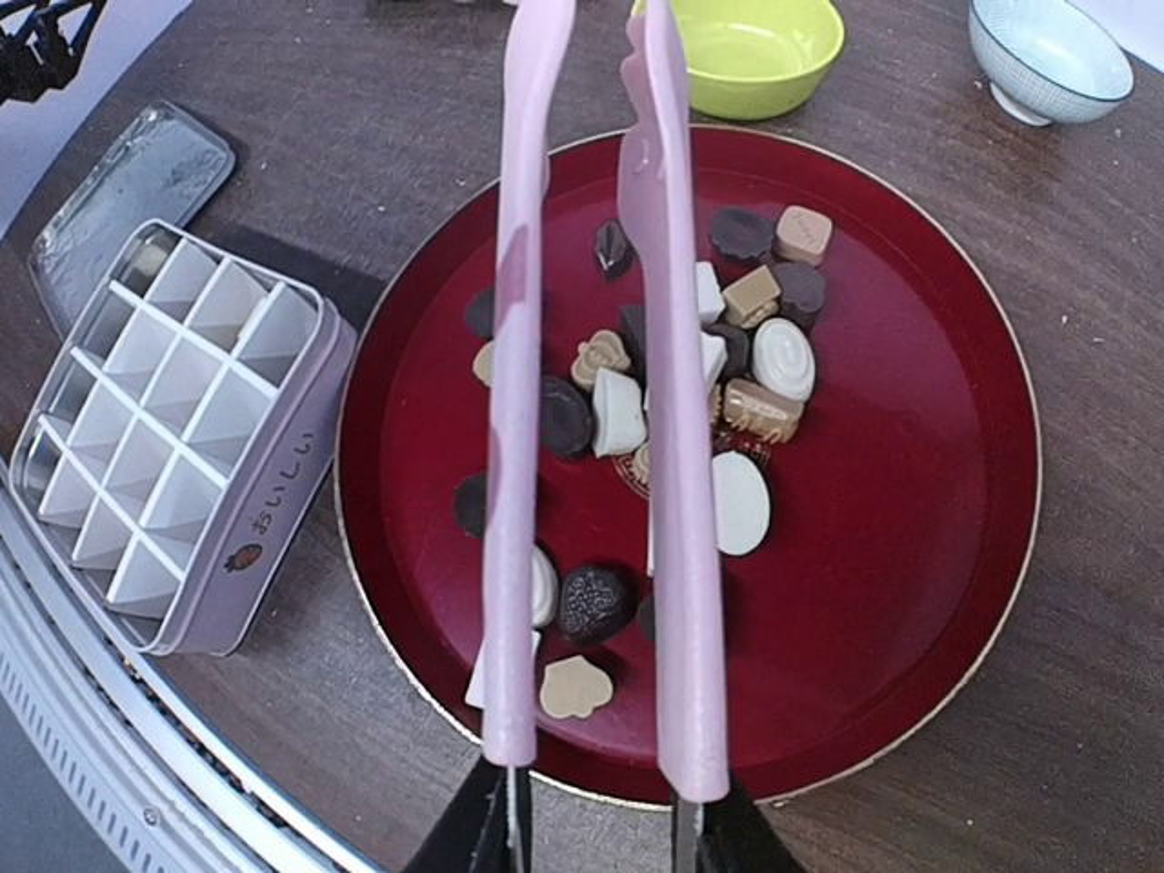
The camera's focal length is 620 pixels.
the chocolate at (x=595, y=604) depth from viewpoint (cm) ... 23
true width of the chocolate at (x=595, y=604) (cm) ... 3
direct distance the red plate at (x=875, y=595)–the divided tray at (x=215, y=413) (cm) ... 30
